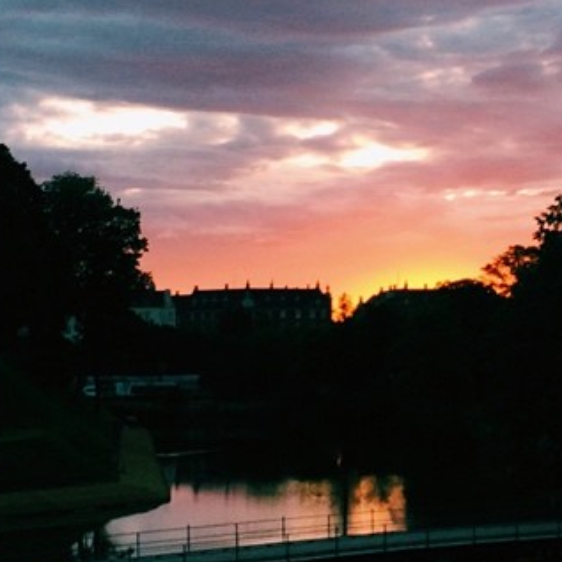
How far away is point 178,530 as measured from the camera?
57.3 meters

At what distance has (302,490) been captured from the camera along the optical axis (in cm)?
7312

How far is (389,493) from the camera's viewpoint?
234 ft

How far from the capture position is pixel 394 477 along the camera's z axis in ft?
260

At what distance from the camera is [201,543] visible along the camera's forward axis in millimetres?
53271

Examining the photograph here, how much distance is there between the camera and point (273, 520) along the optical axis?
59790mm

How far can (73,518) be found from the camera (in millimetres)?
61408

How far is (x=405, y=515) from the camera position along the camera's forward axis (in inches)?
2449

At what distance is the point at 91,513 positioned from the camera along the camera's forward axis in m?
63.1
